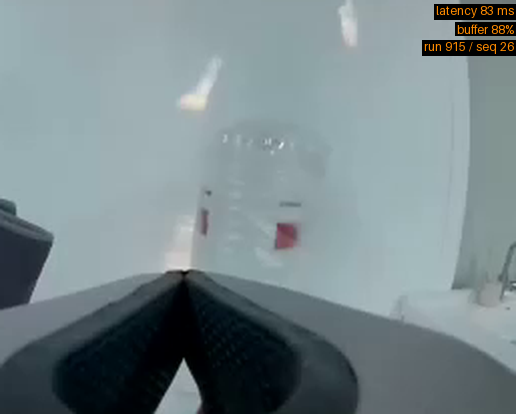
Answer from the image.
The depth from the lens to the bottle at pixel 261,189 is 59.9 cm.
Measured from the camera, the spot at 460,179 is 111.5 cm away.
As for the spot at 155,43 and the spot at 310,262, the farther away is the spot at 310,262.
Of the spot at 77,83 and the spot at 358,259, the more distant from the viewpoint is the spot at 358,259.
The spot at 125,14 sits 83.4 cm from the camera.
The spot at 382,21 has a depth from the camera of 98.7 cm.
